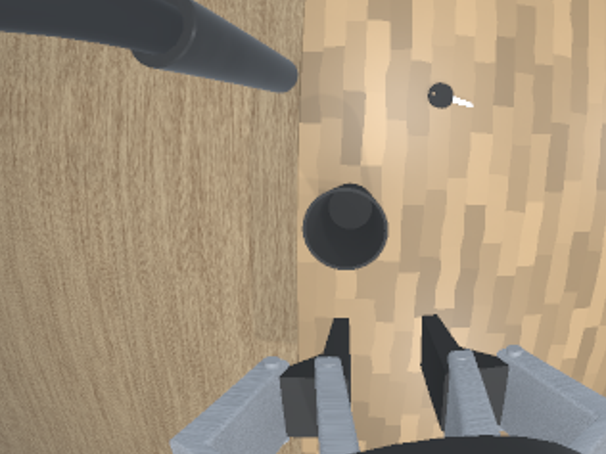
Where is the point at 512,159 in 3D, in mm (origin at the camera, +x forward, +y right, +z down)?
(392, 221, -68)

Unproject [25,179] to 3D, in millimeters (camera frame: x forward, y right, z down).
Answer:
(1211, -968, -135)

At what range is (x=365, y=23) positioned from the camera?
0.381m

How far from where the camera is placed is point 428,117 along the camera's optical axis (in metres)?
0.397

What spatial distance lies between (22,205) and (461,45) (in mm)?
1462

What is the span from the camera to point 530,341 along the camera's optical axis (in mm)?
445

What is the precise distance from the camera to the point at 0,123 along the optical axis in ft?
3.868

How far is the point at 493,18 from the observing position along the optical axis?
355 millimetres

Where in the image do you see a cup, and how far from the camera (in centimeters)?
[346, 228], 43.7 centimeters

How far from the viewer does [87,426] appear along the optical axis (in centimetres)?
149.1

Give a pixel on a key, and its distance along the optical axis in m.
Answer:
[443, 96], 0.385 m

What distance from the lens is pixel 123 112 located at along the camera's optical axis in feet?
3.557

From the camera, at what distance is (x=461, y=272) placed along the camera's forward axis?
0.435 meters
